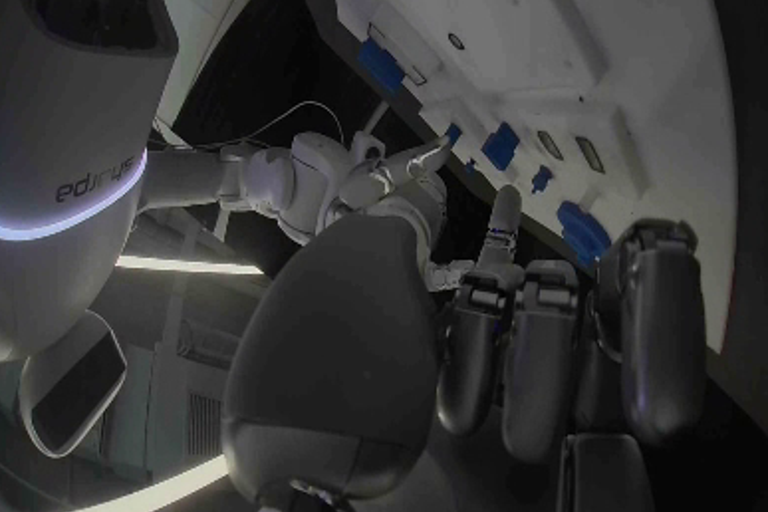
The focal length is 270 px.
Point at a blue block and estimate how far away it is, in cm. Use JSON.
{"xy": [374, 58], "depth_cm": 27.8}
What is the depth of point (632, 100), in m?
0.092
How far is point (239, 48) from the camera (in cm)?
110.1
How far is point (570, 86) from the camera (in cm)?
10.9
